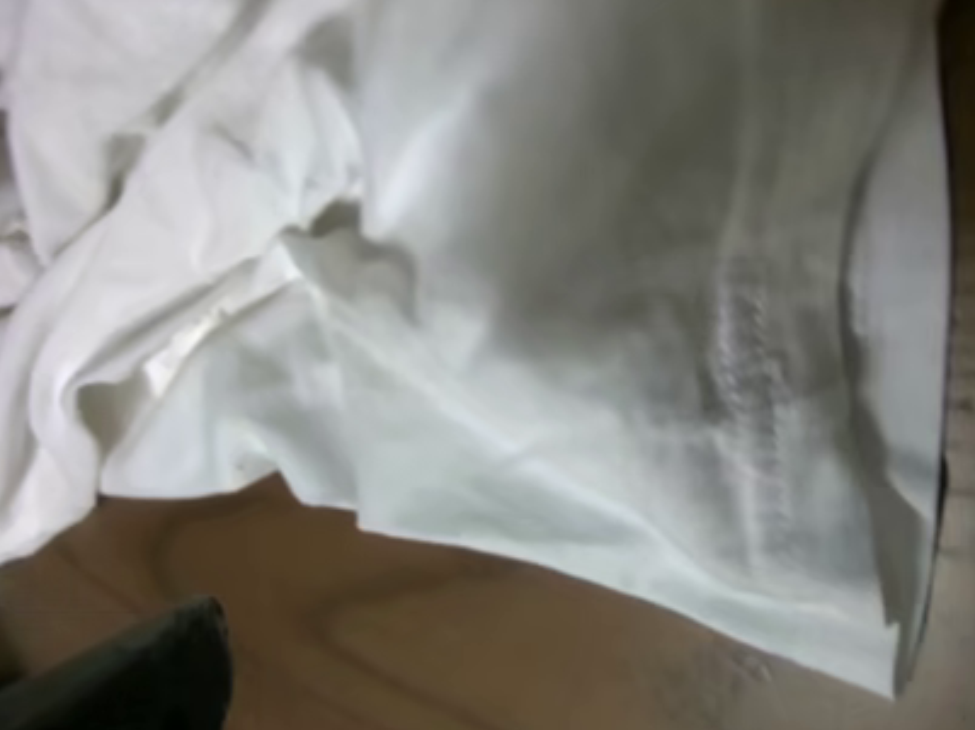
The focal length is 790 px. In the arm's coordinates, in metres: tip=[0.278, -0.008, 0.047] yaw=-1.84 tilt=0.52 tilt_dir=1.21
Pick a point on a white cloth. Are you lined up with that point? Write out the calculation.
White cloth: pixel (430, 243)
Spot straight below the gripper: (758, 480)
Error right in the image ~ -0.054 m
Error up in the image ~ 0.039 m
Image right, in the arm's axes = (cos(yaw), sin(yaw)) = (cos(-1.84), sin(-1.84)) = (-0.266, -0.964)
Image up, in the arm's axes = (-sin(yaw), cos(yaw)) = (0.964, -0.266)
Move = error right * image right + error up * image up = -0.054 * (-0.266, -0.964) + 0.039 * (0.964, -0.266) = (0.052, 0.042) m
Goal = tip + move = (0.278, -0.008) + (0.052, 0.042) = (0.330, 0.034) m
Distance to move = sqrt(0.052**2 + 0.042**2) = 0.067 m
Lined up (within 0.02 m)? 0.067 >= 0.02, so no
